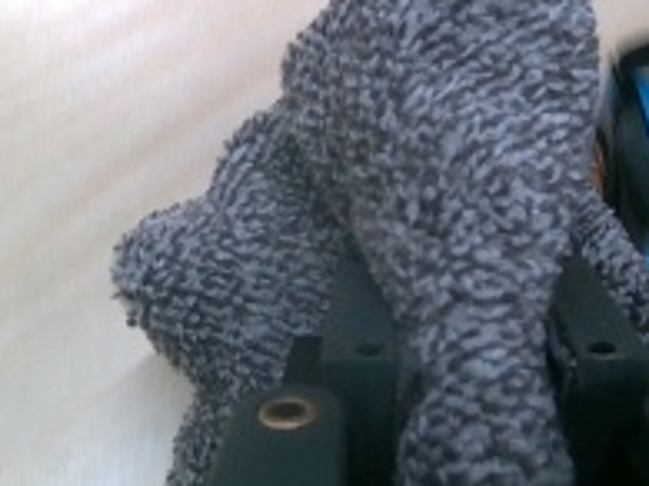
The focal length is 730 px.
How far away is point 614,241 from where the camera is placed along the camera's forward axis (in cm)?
9.3

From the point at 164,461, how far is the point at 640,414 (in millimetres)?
98

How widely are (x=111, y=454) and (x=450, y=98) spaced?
0.326 ft

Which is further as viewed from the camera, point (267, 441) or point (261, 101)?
point (261, 101)

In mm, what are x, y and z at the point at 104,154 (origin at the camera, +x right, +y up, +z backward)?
(-49, 20, -169)

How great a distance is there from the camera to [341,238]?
9.7 centimetres

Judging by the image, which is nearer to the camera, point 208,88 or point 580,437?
point 580,437

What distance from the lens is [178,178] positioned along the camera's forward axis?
0.168 meters

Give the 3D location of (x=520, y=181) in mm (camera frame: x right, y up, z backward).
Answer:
(21, 6, -75)

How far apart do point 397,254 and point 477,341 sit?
1.4 centimetres

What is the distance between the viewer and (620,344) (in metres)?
0.070

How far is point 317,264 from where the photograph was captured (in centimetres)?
9.7

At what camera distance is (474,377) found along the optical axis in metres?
0.068

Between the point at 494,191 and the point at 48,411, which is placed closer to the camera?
the point at 494,191

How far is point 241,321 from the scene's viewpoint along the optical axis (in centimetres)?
9.8

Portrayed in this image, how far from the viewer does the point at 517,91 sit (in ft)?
0.252

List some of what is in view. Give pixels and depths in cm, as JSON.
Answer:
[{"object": "grey terry cloth", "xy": [464, 171], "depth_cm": 7.5}]
